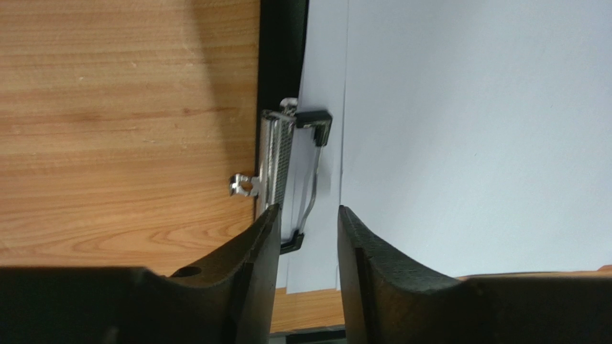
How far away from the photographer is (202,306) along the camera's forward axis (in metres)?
0.05

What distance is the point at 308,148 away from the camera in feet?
0.48

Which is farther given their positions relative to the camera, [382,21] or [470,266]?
[470,266]

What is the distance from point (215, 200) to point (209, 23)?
0.09 meters

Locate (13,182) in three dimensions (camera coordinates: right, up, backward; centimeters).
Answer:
(-13.3, -0.3, -13.8)

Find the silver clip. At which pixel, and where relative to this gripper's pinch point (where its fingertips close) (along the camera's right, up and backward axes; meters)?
[276, 168], offset (-0.015, 0.022, 0.004)

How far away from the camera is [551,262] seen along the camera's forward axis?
0.26 meters

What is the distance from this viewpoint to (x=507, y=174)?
178mm

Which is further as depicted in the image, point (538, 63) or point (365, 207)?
point (365, 207)

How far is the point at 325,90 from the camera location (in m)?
0.13

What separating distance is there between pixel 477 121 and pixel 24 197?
219 millimetres

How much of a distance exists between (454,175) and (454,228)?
52mm

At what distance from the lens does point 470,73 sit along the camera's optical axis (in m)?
0.13

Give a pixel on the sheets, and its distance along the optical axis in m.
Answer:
(467, 129), 0.152 m

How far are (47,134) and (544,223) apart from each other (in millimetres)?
291

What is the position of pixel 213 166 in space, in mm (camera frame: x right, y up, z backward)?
(-45, 4, -146)

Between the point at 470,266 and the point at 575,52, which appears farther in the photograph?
the point at 470,266

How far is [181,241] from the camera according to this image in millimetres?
182

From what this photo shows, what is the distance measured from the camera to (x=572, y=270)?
0.888 feet
